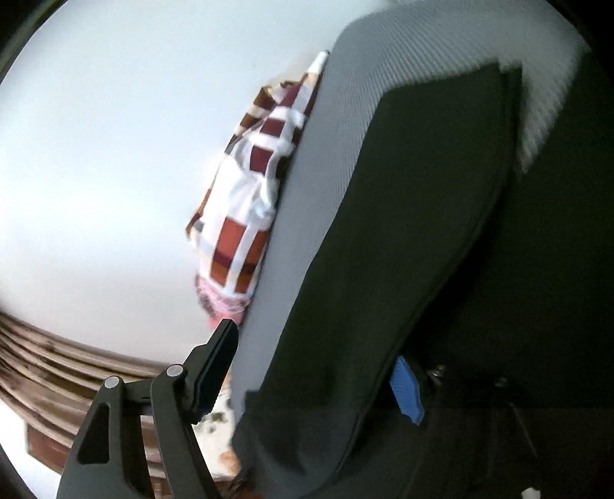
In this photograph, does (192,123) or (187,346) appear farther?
(187,346)

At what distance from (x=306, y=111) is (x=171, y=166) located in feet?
1.199

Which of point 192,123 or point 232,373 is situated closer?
point 192,123

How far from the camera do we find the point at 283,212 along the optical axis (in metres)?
0.419

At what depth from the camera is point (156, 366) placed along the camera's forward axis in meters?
1.152

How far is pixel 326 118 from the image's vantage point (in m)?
0.291

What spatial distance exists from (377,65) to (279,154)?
9.67 inches

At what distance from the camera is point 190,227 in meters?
0.579

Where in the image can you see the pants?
(403,230)

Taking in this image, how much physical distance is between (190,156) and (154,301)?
2.000 ft

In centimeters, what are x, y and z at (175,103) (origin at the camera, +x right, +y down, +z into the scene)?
(-29.5, -35.9, 38.8)

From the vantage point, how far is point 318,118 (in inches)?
12.53

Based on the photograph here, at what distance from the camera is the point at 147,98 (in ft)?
1.164

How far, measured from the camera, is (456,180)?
8.3 centimetres

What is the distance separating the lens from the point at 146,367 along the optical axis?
110.6 cm

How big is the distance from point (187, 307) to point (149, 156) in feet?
1.993

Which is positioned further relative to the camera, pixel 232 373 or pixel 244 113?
pixel 232 373

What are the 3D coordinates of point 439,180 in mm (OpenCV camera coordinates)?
(62, -37, 92)
